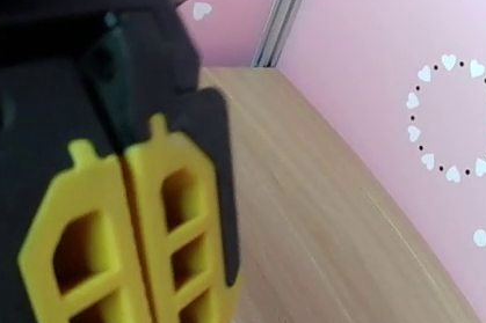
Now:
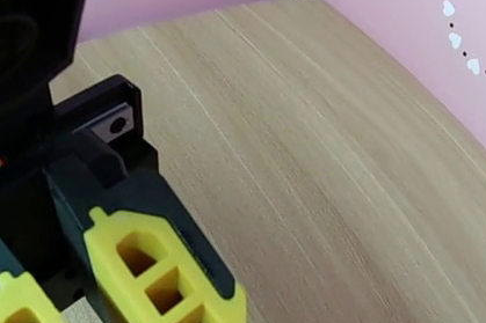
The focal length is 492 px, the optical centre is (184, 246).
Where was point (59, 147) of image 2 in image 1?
moved
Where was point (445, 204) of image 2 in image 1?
[383, 294]
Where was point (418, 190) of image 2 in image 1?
[356, 278]
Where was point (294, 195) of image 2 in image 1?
hidden
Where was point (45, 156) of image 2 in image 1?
moved
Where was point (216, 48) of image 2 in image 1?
hidden
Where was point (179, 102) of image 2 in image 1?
hidden
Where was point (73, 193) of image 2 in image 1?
moved
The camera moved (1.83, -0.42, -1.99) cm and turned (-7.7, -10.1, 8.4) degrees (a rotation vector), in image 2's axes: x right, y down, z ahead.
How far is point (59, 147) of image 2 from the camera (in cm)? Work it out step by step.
Same point in image 1: it moved, so can't triangulate
Depth by eye ≈ 12.9 cm
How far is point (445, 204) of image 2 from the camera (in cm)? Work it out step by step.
Same point in image 1: (383, 294)
Lens distortion: too large to triangulate
Depth by eye ≈ 50.3 cm
